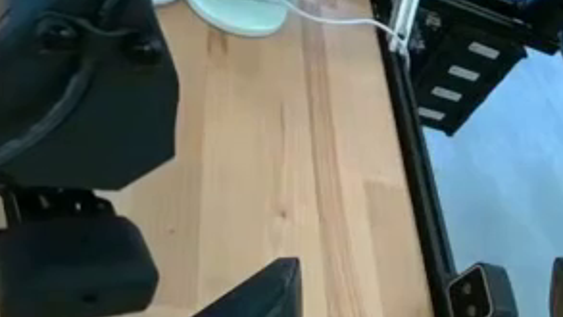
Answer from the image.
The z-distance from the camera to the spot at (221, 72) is 56.4 cm.
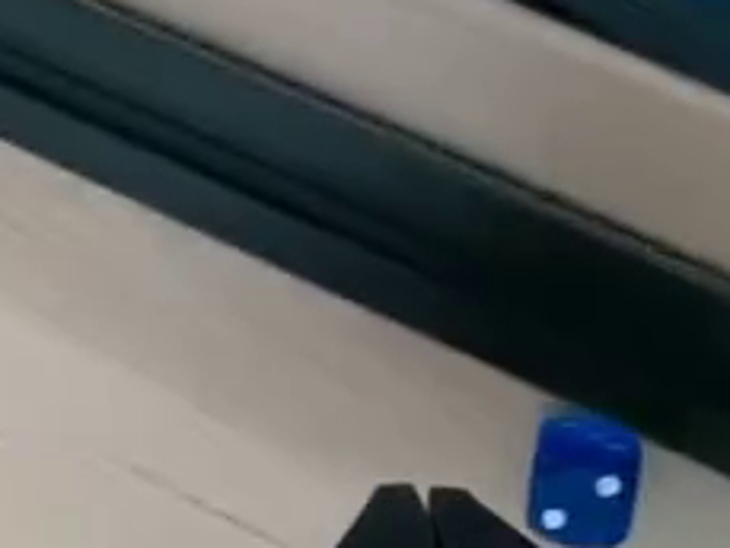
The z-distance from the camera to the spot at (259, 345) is 14.9 cm.
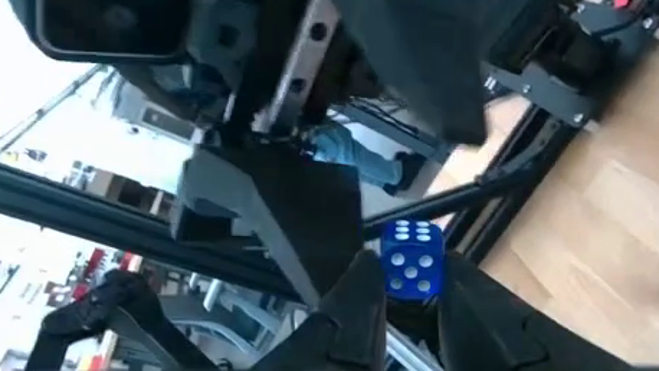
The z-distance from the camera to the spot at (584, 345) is 6.1 cm.
